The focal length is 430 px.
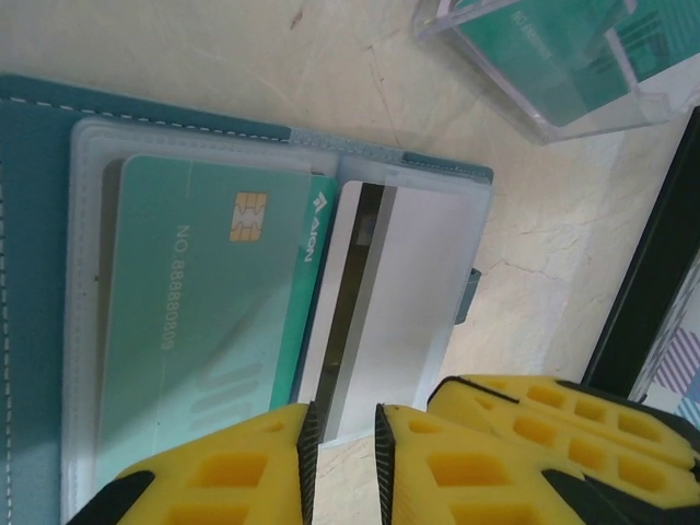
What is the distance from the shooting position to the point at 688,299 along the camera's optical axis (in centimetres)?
47.0

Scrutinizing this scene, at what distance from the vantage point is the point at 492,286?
8.59 inches

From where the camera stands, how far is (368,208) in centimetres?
11.6

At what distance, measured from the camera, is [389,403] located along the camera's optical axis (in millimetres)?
160

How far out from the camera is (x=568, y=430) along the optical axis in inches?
4.32

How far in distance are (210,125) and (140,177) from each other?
22mm

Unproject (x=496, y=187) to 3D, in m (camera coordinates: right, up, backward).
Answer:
(0.065, 0.033, -0.183)

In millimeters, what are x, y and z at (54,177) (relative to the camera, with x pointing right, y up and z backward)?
(-50, 15, -74)

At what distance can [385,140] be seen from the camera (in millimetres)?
129

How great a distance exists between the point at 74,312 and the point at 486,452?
0.075 m

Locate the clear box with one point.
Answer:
(547, 66)

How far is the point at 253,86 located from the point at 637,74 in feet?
0.462

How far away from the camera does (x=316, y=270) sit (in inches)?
4.54

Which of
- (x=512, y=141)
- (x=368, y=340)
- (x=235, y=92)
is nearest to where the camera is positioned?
(x=235, y=92)

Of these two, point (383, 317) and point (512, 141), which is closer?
point (383, 317)

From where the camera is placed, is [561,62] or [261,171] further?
[561,62]

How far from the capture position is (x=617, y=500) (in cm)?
8.9

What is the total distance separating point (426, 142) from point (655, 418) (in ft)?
0.347
